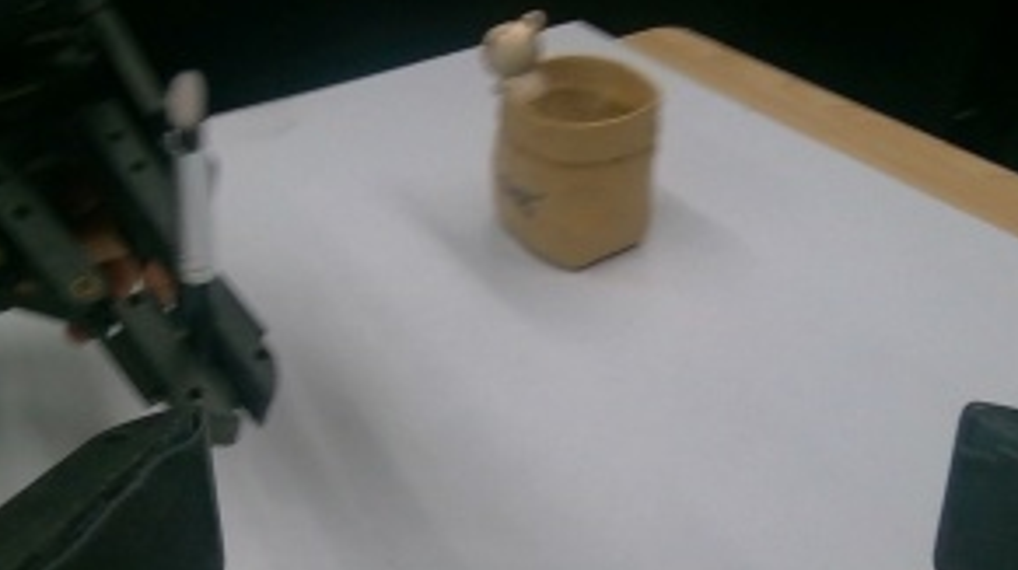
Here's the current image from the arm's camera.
[request] Guess the length of the small tan wooden cup.
1) 0.10m
2) 0.07m
3) 0.05m
4) 0.15m
[reply] 1) 0.10m
[request] For the small tan wooden cup, is its width over 0.04m?
1) Yes
2) No
[reply] 1) Yes
